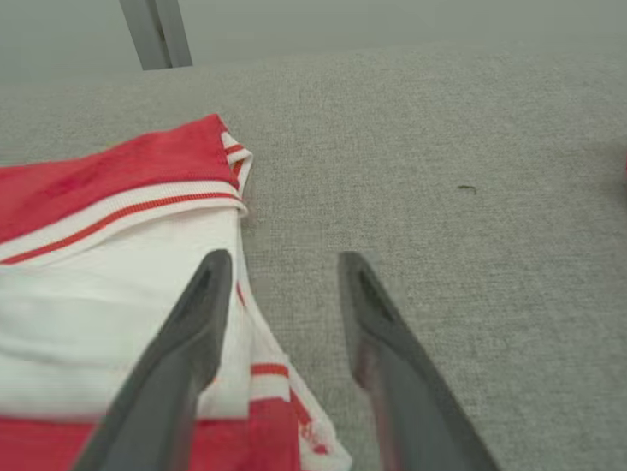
### What depth would a depth sensor at the camera report for the spot at pixel (x=451, y=140)?
Close to 8.6 inches.

### Of the two, the spot at pixel (x=341, y=85) and the spot at pixel (x=567, y=200), which is closest to the camera?
Looks like the spot at pixel (x=567, y=200).

### Does the spot at pixel (x=326, y=41) fall at a range of less than 9 inches from the camera?
nope

### What is the distance between the camera and the spot at pixel (x=109, y=217)?
6.3 inches or so.

### Distance between the spot at pixel (x=319, y=62) and the spot at pixel (x=255, y=168) please
They're about 5.3 inches apart.

### What is the depth value of the spot at pixel (x=255, y=168)?
It's 8.3 inches away.

### From the spot at pixel (x=326, y=41), how far is the spot at pixel (x=451, y=140)?
Straight line: 17.4 inches.

